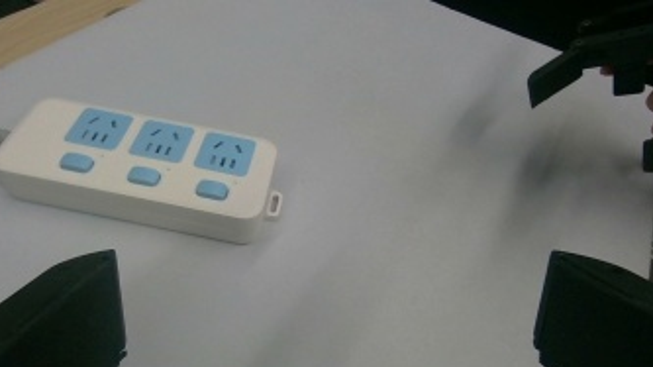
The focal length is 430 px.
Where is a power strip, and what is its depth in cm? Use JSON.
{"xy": [150, 171], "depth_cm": 25.7}
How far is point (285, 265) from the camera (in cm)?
26.8
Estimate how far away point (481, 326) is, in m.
0.261
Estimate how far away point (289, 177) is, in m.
0.312
